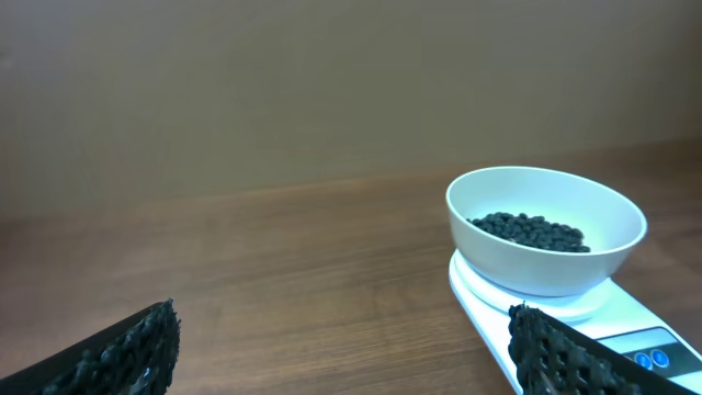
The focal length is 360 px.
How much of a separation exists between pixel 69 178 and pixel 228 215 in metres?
0.267

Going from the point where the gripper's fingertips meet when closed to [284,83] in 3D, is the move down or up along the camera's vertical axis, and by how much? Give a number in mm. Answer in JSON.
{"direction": "up", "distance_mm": 212}

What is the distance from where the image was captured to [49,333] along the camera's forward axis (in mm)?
354

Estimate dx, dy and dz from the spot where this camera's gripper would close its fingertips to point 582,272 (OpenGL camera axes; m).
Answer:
(0.180, -0.024, -0.179)

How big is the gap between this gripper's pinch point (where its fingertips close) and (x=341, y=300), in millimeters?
293

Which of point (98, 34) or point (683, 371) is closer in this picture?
point (683, 371)

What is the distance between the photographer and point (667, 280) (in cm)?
38.0

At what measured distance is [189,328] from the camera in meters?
0.352

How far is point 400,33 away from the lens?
1.806ft

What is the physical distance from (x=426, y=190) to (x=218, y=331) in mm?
381

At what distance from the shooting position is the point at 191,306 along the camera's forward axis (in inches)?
14.93

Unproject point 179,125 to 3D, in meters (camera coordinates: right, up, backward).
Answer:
(-0.271, 0.114, -0.556)

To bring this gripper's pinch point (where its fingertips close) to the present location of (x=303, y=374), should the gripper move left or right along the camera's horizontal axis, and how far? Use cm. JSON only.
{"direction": "left", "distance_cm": 4.1}

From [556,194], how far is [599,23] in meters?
0.401

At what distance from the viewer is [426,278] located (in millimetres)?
403

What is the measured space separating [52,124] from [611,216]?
2.403 ft

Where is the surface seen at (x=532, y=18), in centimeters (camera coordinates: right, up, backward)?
(29.3, 29.3, -57.3)

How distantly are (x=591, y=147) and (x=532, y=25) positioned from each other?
29.0 centimetres

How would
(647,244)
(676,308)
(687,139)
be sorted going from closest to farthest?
(676,308), (647,244), (687,139)

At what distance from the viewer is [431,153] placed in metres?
0.653

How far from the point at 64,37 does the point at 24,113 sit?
0.130m

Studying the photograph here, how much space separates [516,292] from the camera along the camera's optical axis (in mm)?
315

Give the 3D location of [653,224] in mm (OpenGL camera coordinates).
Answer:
(406, -35, -475)

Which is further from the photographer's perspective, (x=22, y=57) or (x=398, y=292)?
(x=22, y=57)

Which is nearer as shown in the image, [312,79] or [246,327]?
[246,327]

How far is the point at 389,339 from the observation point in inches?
12.98

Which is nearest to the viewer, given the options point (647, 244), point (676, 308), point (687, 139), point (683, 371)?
point (683, 371)
